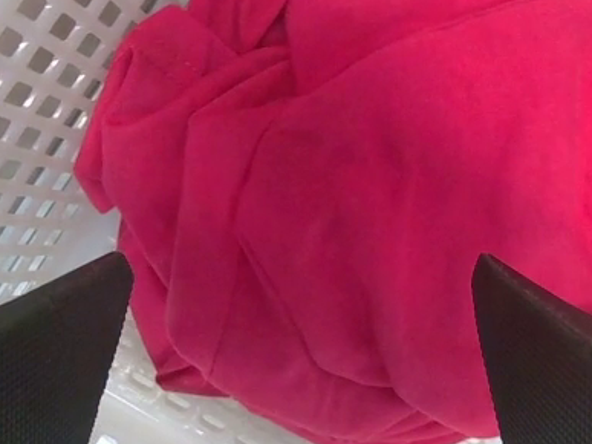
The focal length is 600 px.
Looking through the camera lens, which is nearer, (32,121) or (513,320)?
(513,320)

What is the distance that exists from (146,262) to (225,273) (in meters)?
0.043

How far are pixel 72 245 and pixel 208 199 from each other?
0.258ft

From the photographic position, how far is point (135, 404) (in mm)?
236

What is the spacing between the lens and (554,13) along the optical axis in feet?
0.605

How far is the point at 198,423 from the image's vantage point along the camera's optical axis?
0.237m

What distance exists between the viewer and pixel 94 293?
5.01 inches

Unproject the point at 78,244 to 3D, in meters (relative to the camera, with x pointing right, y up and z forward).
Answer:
(-0.080, -0.008, 0.225)

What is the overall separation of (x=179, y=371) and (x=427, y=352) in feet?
0.297

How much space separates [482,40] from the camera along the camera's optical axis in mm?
181

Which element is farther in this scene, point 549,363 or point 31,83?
point 31,83

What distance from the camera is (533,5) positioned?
0.184 metres

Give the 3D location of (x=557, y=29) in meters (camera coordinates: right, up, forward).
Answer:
(0.083, 0.061, 0.184)

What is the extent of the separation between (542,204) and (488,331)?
2.82 inches

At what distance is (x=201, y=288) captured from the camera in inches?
7.02

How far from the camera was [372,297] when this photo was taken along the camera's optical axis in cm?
17.7

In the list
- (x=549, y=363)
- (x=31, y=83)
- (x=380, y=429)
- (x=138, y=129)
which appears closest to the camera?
(x=549, y=363)

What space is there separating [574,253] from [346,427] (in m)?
0.093

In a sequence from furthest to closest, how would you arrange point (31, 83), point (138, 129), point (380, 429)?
point (380, 429)
point (138, 129)
point (31, 83)

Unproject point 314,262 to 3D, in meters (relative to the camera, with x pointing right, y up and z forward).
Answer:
(0.005, -0.011, 0.172)

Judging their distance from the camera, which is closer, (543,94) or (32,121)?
(32,121)

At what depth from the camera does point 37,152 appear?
0.564ft

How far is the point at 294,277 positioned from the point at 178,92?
6.4cm
